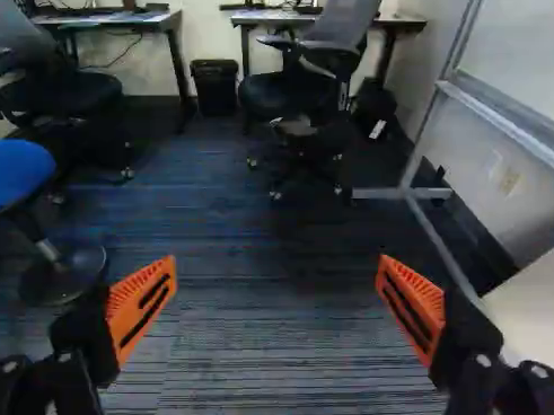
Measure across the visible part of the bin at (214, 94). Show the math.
Physical span ≈ 44.2 cm
Endpoints: (214, 60), (214, 116)
Span in the image = 116 − 60 = 56 px
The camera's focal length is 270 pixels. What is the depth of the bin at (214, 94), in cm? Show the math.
Distance = focal length × physical span / span in the image = 270 × 44.2 / 56 = 213.1 cm
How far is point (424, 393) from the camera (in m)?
0.848
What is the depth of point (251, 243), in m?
1.295
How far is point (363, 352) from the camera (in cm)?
93.7
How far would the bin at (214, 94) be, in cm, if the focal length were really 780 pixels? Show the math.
Distance = focal length × physical span / span in the image = 780 × 44.2 / 56 = 615.6 cm
